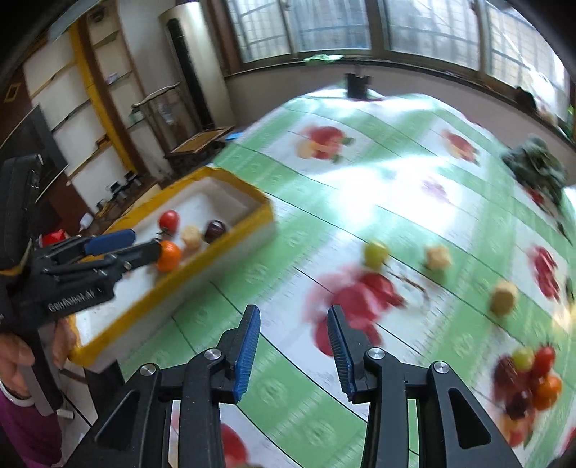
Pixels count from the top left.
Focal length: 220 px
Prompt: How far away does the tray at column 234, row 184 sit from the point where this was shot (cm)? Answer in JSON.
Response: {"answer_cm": 27.3}

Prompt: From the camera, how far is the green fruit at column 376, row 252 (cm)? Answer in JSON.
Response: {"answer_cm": 19.3}

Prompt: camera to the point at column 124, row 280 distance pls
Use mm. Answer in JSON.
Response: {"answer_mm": 244}

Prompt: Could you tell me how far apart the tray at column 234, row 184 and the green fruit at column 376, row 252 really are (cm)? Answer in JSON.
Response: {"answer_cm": 19.4}

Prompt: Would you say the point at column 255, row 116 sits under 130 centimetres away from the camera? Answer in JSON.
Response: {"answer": false}

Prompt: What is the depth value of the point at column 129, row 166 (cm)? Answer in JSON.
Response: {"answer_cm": 145.8}

